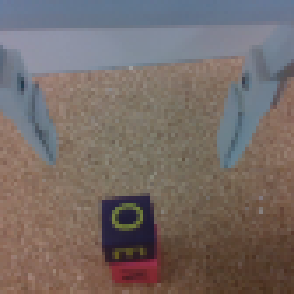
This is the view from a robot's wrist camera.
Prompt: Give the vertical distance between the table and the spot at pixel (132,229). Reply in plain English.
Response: Measured up from the table, the spot at pixel (132,229) is at 0.068 metres.

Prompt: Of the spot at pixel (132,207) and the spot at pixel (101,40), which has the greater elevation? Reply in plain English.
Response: The one that's higher is the spot at pixel (132,207).

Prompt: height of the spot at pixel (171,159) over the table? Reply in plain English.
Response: Relative to the table, the height of the spot at pixel (171,159) is 0.000 metres.

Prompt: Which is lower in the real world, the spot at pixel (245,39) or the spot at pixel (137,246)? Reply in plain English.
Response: Of the spot at pixel (245,39) and the spot at pixel (137,246), the spot at pixel (245,39) is lower.

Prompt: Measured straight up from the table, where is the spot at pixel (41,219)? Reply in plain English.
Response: Measured up from the table, the spot at pixel (41,219) is at 0.000 metres.

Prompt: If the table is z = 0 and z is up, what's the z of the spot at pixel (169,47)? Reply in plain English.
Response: Relative to the table, the height of the spot at pixel (169,47) is 0.020 metres.

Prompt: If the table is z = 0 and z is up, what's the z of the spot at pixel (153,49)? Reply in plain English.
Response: Relative to the table, the height of the spot at pixel (153,49) is 0.018 metres.

